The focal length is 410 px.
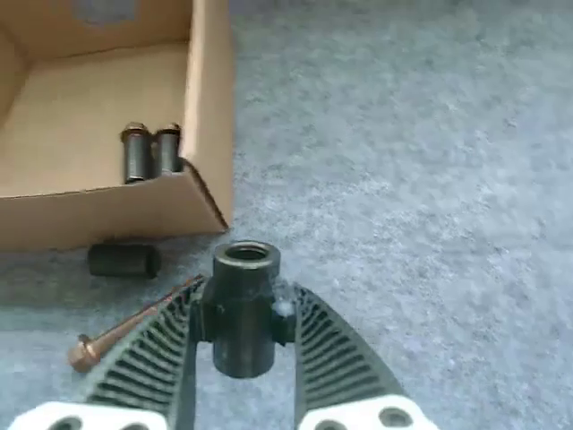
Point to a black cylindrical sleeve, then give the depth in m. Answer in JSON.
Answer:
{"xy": [243, 340], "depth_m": 0.110}

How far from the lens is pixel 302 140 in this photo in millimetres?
262

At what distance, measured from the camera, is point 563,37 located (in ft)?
0.89

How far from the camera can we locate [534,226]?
8.19 inches

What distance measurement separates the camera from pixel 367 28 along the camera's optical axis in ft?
1.01

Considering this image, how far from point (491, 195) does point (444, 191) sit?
2.3 centimetres

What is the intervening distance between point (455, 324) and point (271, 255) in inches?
4.77

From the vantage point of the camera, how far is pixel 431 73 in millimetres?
274

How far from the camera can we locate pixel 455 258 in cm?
20.6

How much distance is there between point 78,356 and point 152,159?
12.1 cm

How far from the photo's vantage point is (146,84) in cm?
31.9

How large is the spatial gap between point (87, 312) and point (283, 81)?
196 mm

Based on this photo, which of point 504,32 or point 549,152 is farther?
point 504,32

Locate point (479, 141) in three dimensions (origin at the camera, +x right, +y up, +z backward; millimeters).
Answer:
(117, 39, -240)

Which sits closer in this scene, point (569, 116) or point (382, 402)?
point (382, 402)

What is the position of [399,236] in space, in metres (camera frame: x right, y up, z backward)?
(0.063, -0.015, -0.217)

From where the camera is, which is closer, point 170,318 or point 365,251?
point 170,318

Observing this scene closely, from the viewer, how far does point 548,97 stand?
0.25 metres
